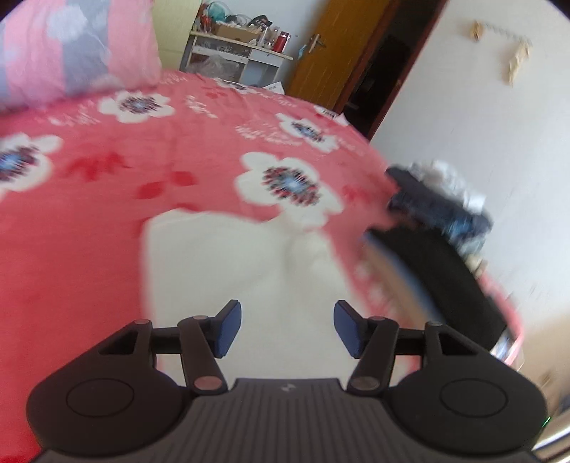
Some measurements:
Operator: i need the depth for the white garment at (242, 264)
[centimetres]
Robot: 33.3 centimetres
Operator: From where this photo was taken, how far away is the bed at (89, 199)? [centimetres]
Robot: 31.2 centimetres
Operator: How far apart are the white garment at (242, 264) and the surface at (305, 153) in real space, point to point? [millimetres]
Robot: 472 millimetres
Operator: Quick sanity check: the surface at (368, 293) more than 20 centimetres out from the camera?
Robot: yes
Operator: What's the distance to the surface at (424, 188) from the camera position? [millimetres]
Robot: 524 millimetres
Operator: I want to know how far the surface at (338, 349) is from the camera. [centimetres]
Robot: 29.5 centimetres
